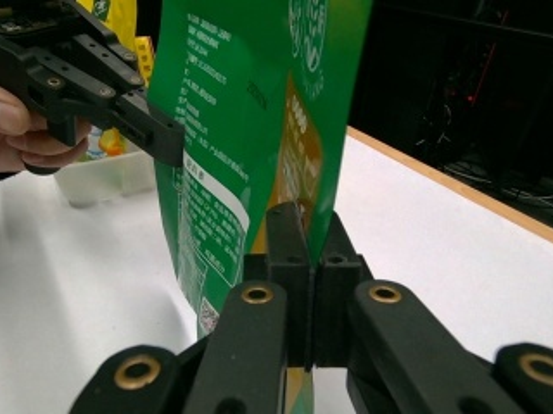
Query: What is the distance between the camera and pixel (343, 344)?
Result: about 7.9 cm
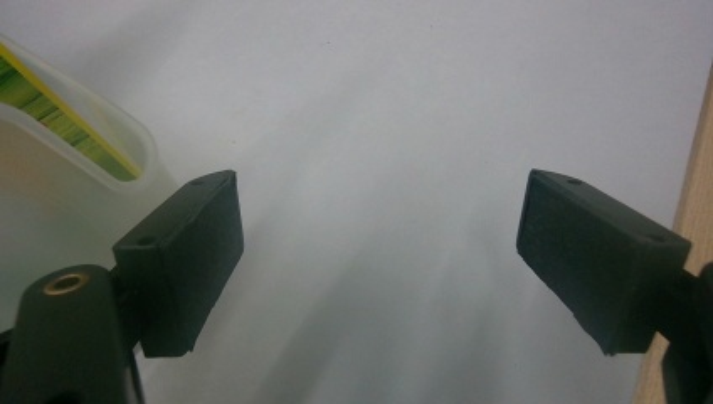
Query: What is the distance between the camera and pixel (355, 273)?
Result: about 12.8 cm
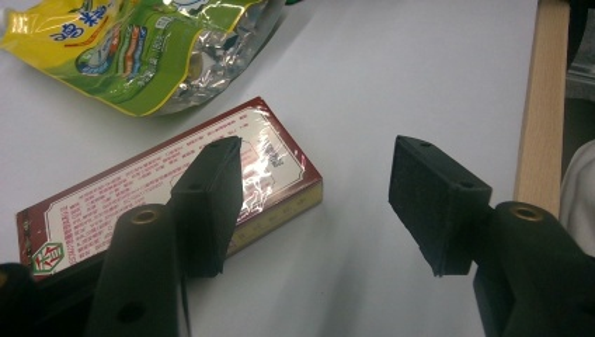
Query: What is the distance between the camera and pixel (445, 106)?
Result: about 17.8 cm
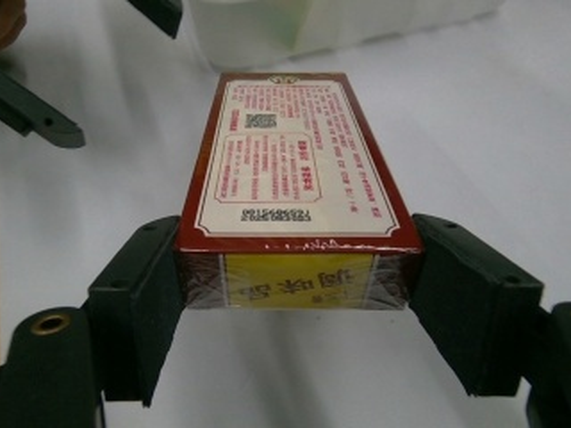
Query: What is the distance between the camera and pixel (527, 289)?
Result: about 6.7 cm
